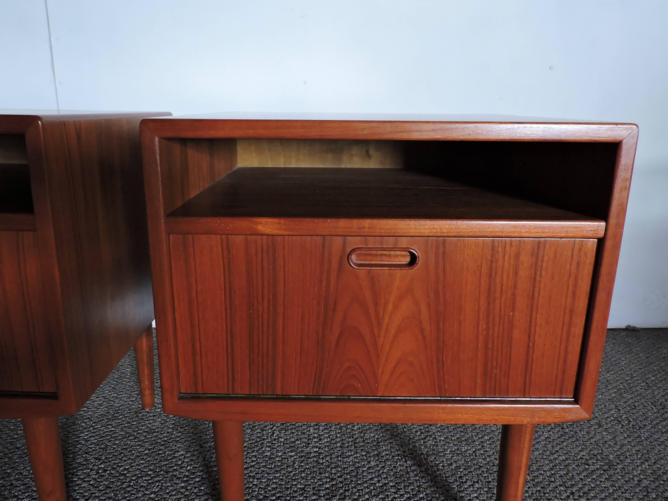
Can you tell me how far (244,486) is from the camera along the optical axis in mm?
691

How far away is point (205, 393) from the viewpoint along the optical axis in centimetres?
56

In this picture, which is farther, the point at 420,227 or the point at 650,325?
the point at 650,325

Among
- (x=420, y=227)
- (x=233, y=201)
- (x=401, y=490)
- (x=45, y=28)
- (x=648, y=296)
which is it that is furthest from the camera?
(x=648, y=296)

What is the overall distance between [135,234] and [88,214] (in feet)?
0.56

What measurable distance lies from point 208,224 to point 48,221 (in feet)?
0.56

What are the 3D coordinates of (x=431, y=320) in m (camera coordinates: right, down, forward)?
(0.10, 0.08, 0.53)

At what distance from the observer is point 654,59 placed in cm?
112

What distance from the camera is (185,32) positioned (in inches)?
42.1

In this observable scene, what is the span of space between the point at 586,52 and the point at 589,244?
0.81 m

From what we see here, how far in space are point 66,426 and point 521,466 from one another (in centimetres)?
79

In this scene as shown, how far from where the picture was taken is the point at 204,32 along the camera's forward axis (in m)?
1.07

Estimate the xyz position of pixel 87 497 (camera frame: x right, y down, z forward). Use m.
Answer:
(-0.37, 0.37, 0.74)

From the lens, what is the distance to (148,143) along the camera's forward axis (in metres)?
0.47

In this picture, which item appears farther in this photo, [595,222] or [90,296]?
[90,296]

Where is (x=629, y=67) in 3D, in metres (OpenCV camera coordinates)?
(0.67, -0.42, 1.13)

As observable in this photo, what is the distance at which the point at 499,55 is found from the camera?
3.62ft

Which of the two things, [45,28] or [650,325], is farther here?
[650,325]

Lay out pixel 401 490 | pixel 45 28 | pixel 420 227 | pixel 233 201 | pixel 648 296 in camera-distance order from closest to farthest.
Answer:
pixel 420 227 < pixel 233 201 < pixel 401 490 < pixel 45 28 < pixel 648 296

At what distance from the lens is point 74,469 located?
0.80 meters

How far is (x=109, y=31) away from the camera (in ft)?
3.49

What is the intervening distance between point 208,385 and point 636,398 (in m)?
0.91

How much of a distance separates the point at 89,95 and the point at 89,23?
15cm
